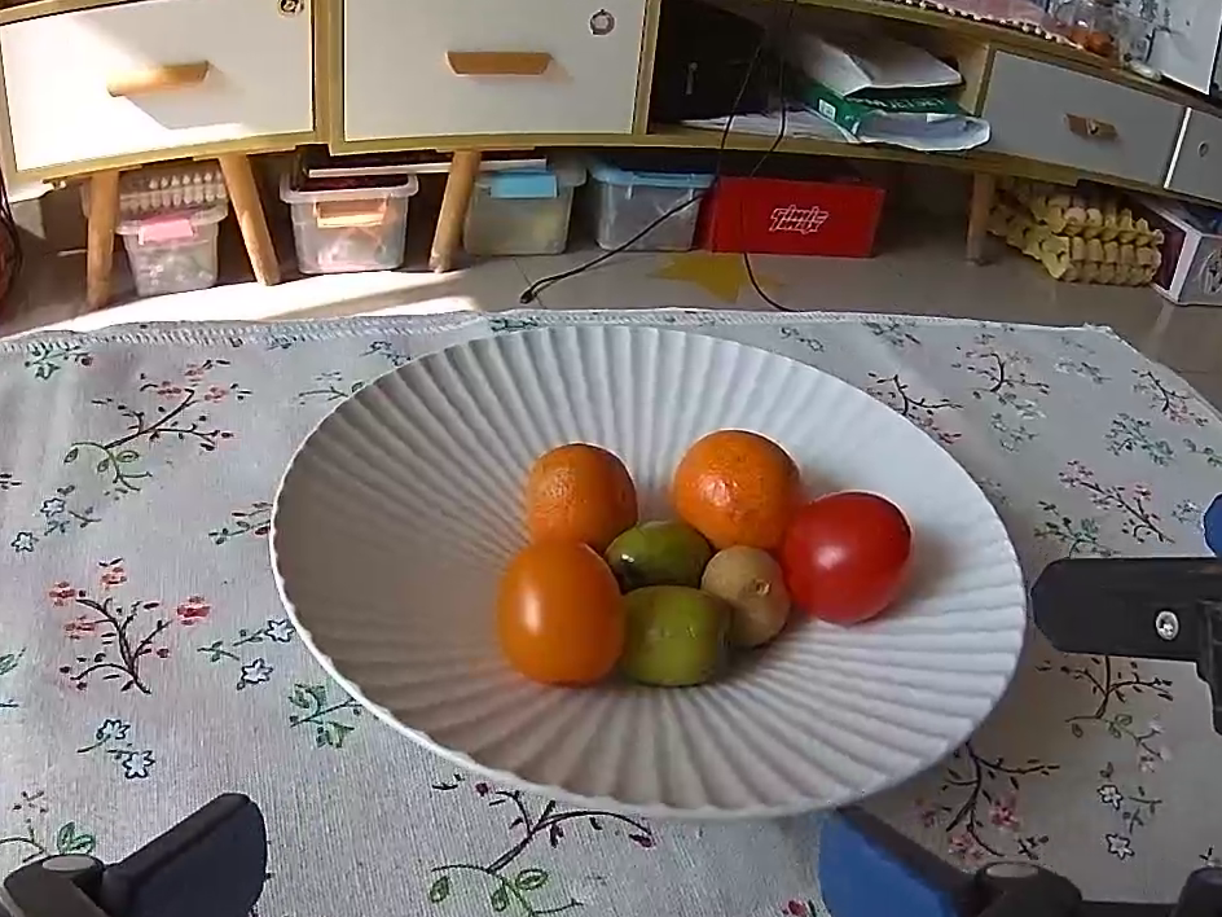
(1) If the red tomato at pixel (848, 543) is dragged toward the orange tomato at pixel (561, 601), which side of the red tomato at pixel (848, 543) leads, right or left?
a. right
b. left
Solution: b. left
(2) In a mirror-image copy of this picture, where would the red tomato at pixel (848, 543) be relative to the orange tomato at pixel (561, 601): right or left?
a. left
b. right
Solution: a. left
